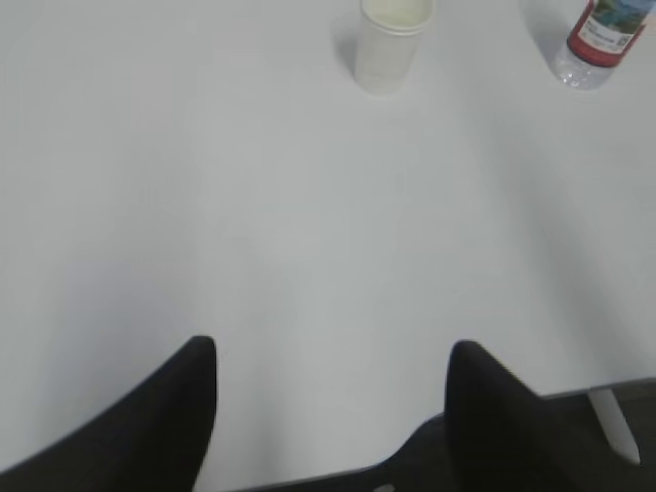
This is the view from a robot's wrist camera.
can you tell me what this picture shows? a white table with a pale cup and a partly visible plastic bottle near the top, and two dark gripper fingers at the bottom.
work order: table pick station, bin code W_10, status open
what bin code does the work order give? W_10
Which is farther out, the point at (250, 153) or the point at (216, 30)? the point at (216, 30)
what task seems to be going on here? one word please grasping
Which object, the point at (434, 285) or the point at (322, 38), has more distance to the camera? the point at (322, 38)
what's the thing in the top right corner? a plastic bottle with a label
Tell me how far into the scene the cup located at (390, 43) sits, measured from the camera. I need it in meters. No need to be exact. 0.46 m
Using depth, how far is the point at (353, 95) from the point at (444, 42)? I need it in meters. No need to be exact. 0.15 m
